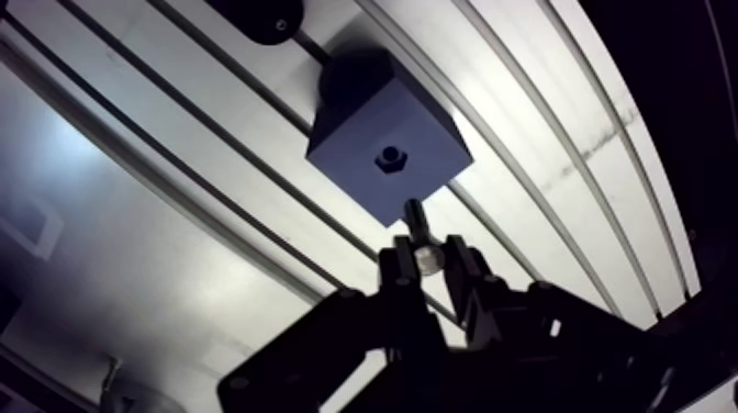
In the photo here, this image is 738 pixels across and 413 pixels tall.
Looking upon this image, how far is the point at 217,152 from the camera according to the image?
0.330 m

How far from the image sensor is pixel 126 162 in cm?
32.8

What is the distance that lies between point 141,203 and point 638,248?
0.507 meters

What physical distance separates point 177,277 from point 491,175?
0.315 meters

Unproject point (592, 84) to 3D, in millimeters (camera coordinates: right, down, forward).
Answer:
(197, -104, 295)

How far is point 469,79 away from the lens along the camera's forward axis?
0.962ft

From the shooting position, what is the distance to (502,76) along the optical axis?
11.43 inches

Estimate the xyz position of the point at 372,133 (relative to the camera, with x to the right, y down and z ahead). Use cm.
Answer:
(1.2, -4.5, 24.5)

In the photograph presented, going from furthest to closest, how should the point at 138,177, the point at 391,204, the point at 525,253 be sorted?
the point at 525,253 → the point at 138,177 → the point at 391,204

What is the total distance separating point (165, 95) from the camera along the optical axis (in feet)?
0.987

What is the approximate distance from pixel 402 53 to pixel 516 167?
0.461ft

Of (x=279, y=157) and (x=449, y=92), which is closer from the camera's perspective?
(x=449, y=92)

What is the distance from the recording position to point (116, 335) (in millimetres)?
467

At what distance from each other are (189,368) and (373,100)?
442 millimetres

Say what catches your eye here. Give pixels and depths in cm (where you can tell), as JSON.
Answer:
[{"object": "small steel bolt", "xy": [414, 216], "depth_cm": 19.7}, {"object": "black oval holder", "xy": [260, 15]}]

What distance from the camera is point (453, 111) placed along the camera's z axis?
0.309m

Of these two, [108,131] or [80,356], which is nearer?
[108,131]

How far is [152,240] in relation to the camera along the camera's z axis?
14.58 inches
